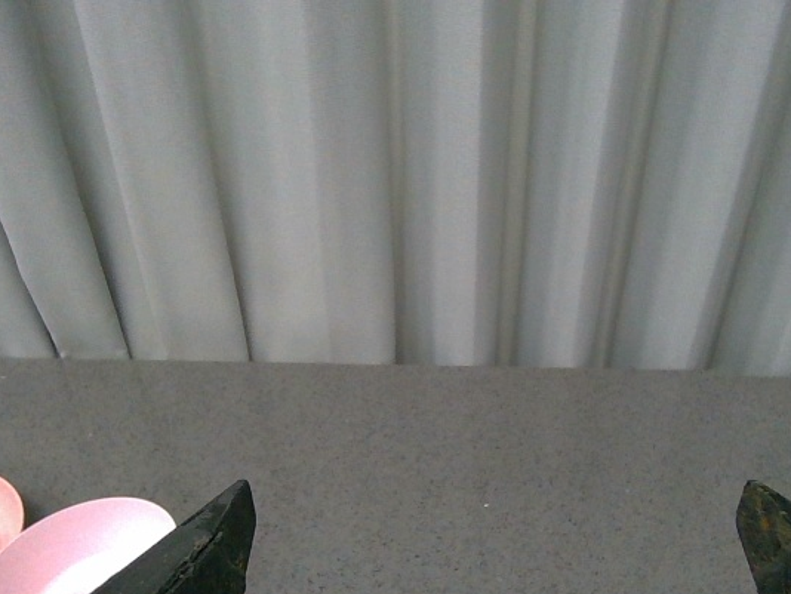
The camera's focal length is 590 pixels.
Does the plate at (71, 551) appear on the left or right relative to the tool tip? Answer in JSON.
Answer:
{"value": "left"}
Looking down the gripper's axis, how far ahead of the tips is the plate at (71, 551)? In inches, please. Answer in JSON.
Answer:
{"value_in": 9}
